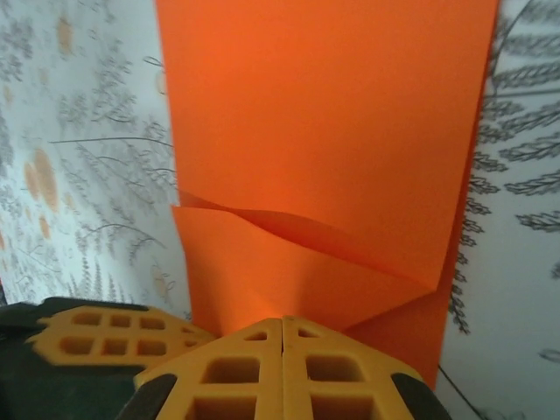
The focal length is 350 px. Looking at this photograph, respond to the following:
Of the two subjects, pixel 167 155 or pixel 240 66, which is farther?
pixel 167 155

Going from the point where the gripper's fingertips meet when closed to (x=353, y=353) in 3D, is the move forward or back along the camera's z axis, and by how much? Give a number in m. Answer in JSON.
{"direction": "back", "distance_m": 0.022}

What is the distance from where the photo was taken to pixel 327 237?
0.091m

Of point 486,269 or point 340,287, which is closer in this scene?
point 486,269

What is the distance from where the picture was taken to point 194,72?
111 mm

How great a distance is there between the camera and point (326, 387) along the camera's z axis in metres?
0.060

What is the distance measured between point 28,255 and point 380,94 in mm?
405

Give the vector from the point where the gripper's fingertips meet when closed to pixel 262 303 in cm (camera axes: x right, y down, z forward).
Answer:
(-0.7, -0.4, 1.9)

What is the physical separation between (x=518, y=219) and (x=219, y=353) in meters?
0.064

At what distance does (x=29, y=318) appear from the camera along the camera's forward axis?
0.121m

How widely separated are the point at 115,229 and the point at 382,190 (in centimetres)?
15.5

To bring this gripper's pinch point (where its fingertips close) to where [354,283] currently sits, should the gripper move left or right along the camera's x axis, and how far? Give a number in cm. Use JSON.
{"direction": "right", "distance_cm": 1.8}

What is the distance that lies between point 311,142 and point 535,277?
2.17 inches

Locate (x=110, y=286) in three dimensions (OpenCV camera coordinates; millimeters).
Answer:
(-105, 48, 212)

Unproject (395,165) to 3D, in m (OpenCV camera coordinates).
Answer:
(0.025, -0.009, 0.075)

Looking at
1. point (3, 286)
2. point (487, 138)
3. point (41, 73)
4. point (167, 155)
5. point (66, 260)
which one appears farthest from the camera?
point (3, 286)

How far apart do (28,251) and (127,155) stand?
0.277 meters

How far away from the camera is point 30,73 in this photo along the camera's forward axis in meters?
0.218

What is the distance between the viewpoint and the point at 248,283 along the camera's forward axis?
11.4cm

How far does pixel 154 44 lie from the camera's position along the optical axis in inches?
4.82

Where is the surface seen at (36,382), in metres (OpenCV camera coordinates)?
(-0.066, 0.047, 0.093)

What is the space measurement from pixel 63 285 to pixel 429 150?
0.315 metres

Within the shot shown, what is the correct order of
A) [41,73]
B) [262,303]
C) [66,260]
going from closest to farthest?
[262,303] < [41,73] < [66,260]

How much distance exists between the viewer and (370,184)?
8.0 centimetres

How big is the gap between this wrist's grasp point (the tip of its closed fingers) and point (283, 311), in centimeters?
1.4

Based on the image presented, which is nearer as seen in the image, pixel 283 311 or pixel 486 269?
pixel 486 269

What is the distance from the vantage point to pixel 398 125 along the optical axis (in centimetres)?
7.2
